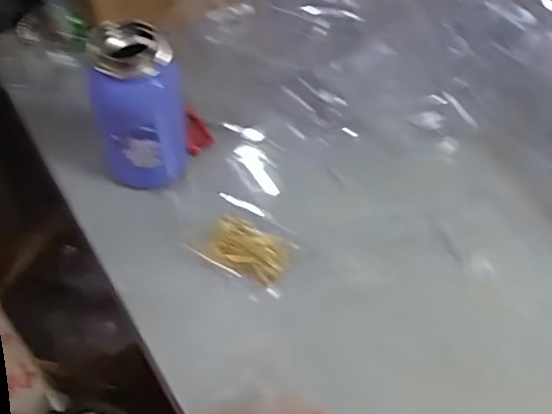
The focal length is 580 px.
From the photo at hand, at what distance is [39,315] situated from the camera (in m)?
0.825

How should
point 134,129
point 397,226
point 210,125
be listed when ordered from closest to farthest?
point 134,129
point 397,226
point 210,125

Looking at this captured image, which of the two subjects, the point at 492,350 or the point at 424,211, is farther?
the point at 424,211

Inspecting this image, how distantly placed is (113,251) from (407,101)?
34.1cm

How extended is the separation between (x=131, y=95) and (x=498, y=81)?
39.3cm

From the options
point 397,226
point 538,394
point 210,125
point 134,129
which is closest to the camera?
point 538,394

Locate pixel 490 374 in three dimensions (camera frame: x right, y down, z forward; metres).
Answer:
(0.168, 0.131, 0.451)

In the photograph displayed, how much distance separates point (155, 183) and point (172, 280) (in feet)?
0.341

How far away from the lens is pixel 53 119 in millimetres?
613

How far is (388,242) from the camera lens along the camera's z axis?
1.735 ft

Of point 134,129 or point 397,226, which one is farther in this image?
point 397,226

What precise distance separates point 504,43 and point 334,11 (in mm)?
186

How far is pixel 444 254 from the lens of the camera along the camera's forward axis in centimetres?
52.3

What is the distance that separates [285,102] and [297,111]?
0.018 metres

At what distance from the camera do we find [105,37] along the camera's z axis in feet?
1.573

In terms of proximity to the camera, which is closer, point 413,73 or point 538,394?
point 538,394

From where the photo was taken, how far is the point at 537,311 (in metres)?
0.487

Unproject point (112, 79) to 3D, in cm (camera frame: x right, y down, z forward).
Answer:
(-12.8, -10.0, 45.3)

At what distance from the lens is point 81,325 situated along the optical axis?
0.820 m

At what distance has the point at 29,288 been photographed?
83.1 cm

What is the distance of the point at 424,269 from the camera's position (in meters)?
0.512

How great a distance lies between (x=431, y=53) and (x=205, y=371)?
0.406 m

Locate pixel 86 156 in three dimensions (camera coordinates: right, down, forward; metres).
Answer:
(-0.190, -0.050, 0.578)
